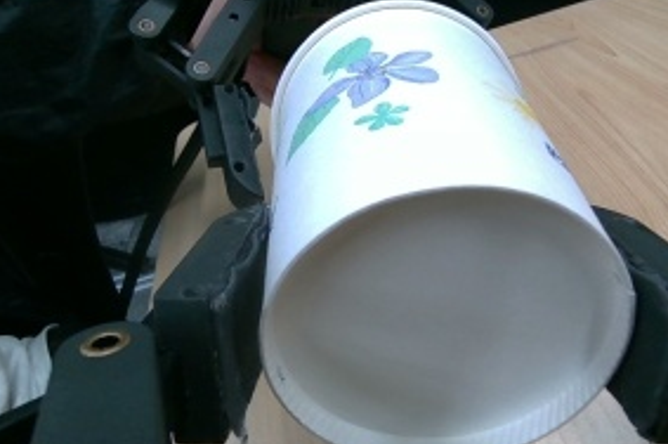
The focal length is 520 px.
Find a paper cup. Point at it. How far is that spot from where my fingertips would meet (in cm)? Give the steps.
Where the fingertips would meet: at (419, 244), depth ≈ 11.2 cm
Paper cup: at (447, 317), depth ≈ 7.2 cm
Ahead = object depth - fingertip depth = 7.2 - 11.2 = -4.0 cm
Right of the fingertips ≈ 0.1 cm
Down from the fingertips ≈ 0.8 cm
Distance = sqrt(ahead^2 + right^2 + down^2) = sqrt((-4.0)^2 + 0.1^2 + 0.8^2) = 4.1 cm
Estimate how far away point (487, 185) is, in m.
0.063
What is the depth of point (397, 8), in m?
0.105
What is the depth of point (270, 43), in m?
0.224
